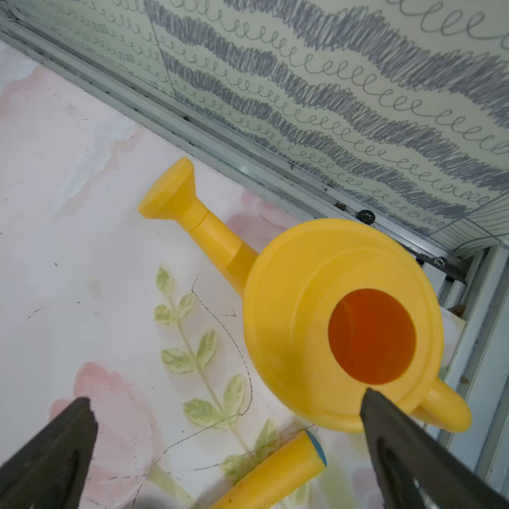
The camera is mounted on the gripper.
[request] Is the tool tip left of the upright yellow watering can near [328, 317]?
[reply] Yes
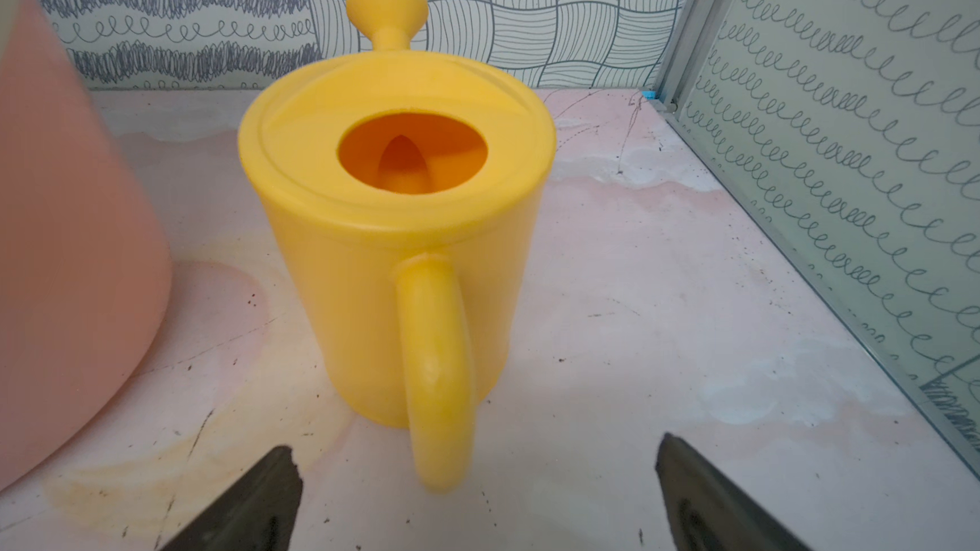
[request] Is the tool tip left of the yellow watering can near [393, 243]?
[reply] No
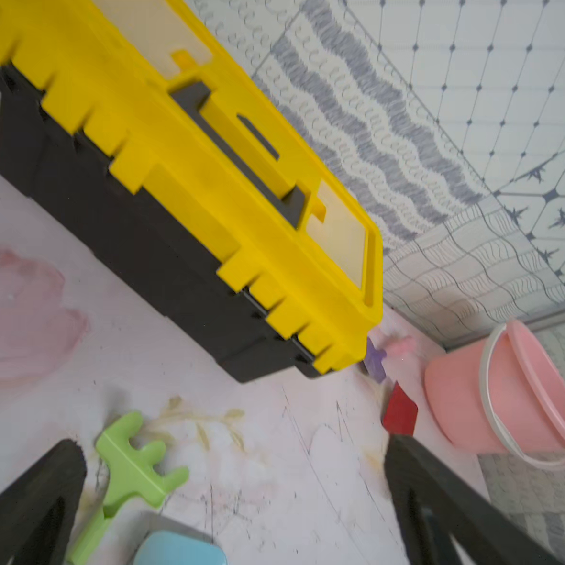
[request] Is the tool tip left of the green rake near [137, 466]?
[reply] No
